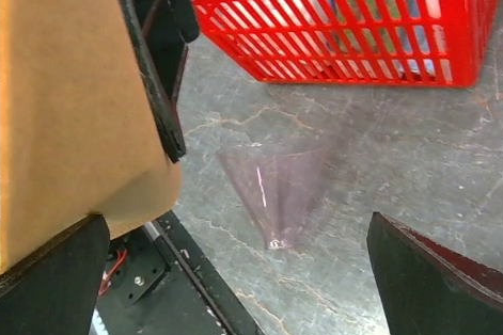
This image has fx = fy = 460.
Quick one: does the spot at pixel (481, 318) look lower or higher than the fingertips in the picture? lower
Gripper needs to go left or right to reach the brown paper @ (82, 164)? left
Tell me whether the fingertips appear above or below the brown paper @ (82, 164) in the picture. below
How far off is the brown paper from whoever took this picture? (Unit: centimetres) 11.0 cm
